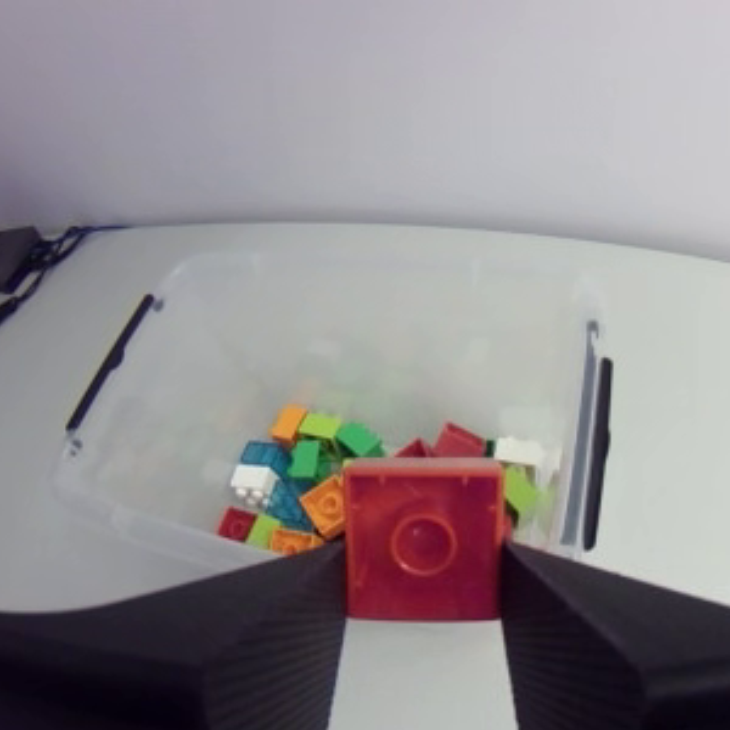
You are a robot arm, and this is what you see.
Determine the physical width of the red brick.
0.033 metres
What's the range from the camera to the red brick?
0.108 metres
